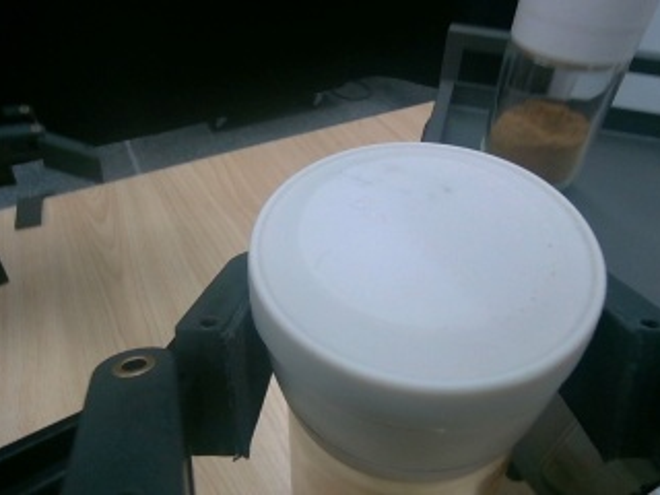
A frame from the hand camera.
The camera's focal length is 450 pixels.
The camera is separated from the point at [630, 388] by 7cm.
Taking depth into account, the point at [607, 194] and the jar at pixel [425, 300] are 28cm apart.
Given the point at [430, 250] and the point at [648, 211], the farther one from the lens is the point at [648, 211].
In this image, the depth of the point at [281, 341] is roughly 6cm.
